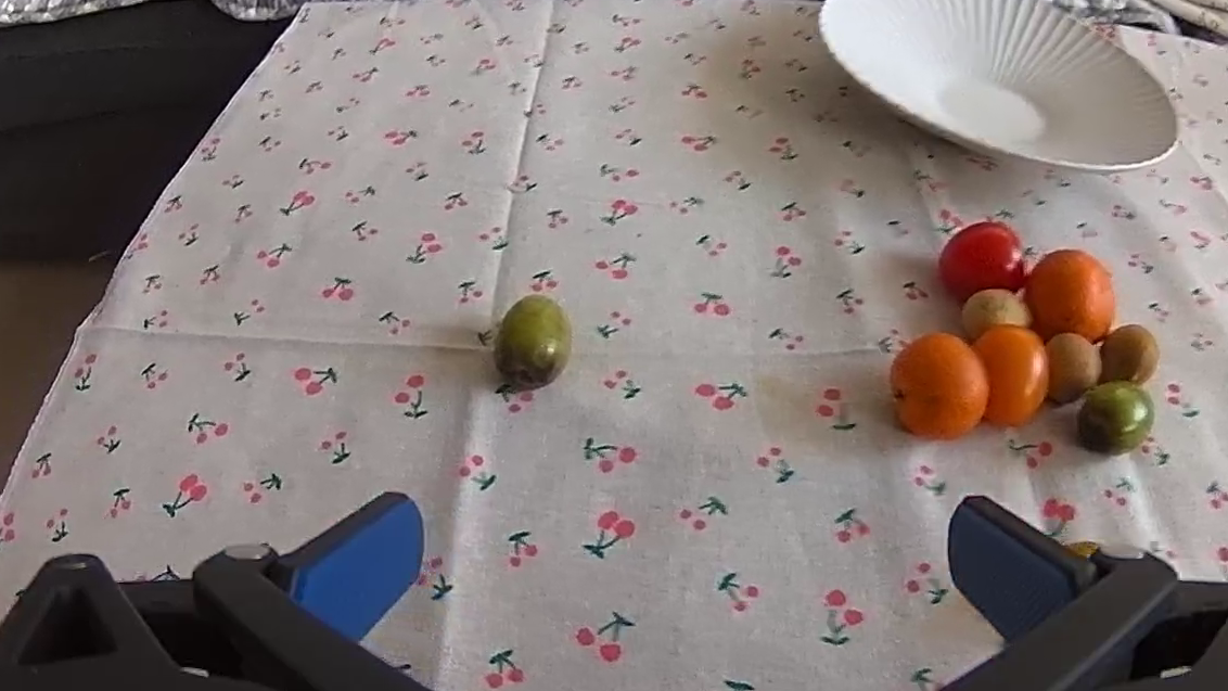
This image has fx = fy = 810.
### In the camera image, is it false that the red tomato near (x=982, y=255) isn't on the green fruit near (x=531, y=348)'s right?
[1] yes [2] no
1

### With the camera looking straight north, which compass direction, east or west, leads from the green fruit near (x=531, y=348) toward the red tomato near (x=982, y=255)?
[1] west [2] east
2

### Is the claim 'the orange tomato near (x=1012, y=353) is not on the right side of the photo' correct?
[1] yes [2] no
2

